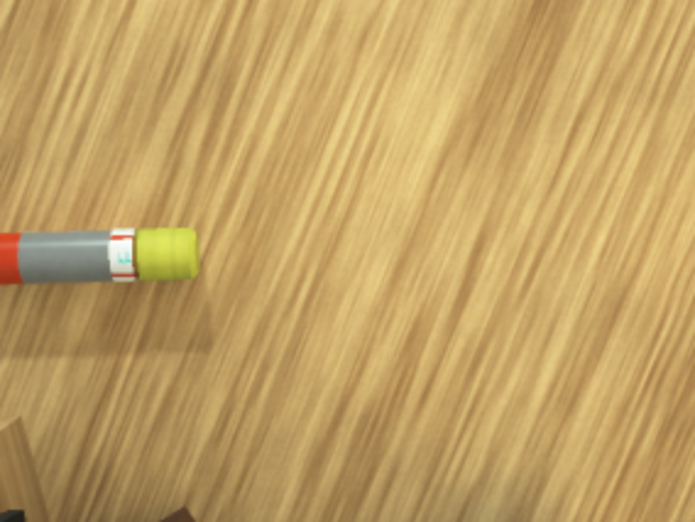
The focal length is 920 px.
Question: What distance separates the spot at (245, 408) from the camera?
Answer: 18.3 cm, roughly.

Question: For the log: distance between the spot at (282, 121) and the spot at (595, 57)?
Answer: Roughly 6.3 cm in a straight line.

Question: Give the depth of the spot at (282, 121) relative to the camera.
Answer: About 18.0 cm from the camera.

